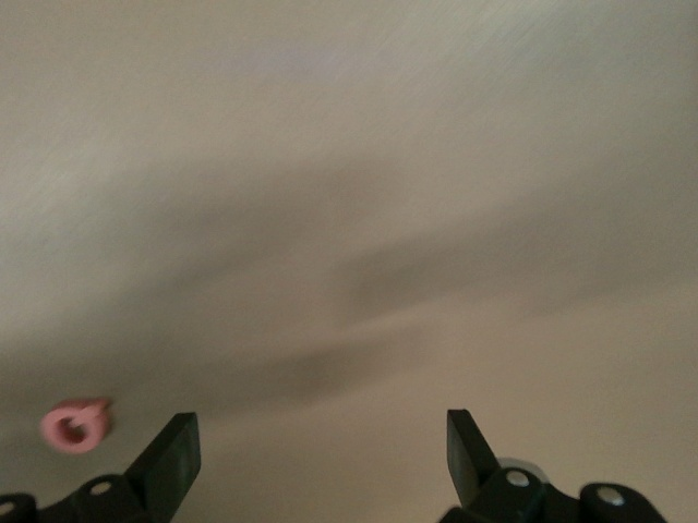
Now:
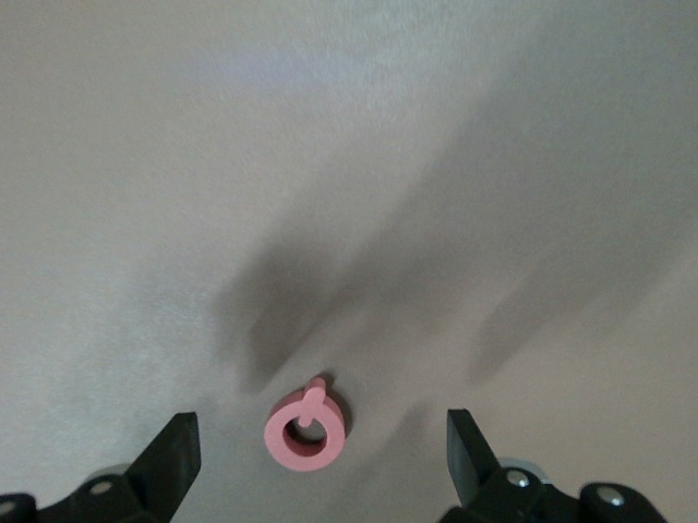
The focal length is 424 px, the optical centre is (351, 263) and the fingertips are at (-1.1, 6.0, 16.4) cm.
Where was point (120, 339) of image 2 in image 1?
out of view
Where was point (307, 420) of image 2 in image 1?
[79, 422]
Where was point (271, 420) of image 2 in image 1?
[51, 412]
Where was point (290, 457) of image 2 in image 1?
[56, 439]
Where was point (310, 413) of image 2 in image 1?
[83, 418]
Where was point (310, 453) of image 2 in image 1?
[75, 442]
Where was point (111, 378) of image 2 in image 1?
out of view
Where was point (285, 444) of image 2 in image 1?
[57, 431]
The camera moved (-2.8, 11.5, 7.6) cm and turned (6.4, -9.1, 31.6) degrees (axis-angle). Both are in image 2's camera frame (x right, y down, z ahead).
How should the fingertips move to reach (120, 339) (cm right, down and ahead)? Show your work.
Same point in image 1: out of view, so can't triangulate
Depth by eye ≈ 17.1 cm
Right of the camera = (x - centre x) × depth / focal length = (120 - 351) × 17.1 / 424 = -9.3 cm
Down from the camera = (y - centre y) × depth / focal length = (339 - 263) × 17.1 / 424 = 3.1 cm
From the fingertips = (right, down, depth) - fingertips = (-9.3, 3.1, 17.1) - (-1.1, 6.0, 16.4) = (-8.2, -2.9, 0.7) cm
Between the fingers? no
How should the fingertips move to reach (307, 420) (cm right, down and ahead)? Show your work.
Same point in image 1: (79, 422)
Lens distortion: small
With the camera's turn undone = (79, 422) rotated by (-6.4, 9.1, -31.6) degrees = (280, 567)
Parallax in y = 567 - 420 = 147 px
Pixels from centre = 567 - 263 = 304 px
Depth = (focal length × move down - pixels from centre × move ahead) / parallax = (424 × 11.5 - 304 × 7.6) / 147 = (4876 - 2310.4) / 147 = 2565.6 / 147 = 17.5 cm
Right of the camera = (x - centre x) × depth / focal length = (307 - 351) × 17.5 / 424 = -1.8 cm
Down from the camera = (y - centre y) × depth / focal length = (420 - 263) × 17.5 / 424 = 6.5 cm
From the fingertips = (right, down, depth) - fingertips = (-1.8, 6.5, 17.5) - (-1.1, 6.0, 16.4) = (-0.7, 0.5, 1.1) cm
Between the fingers? maybe
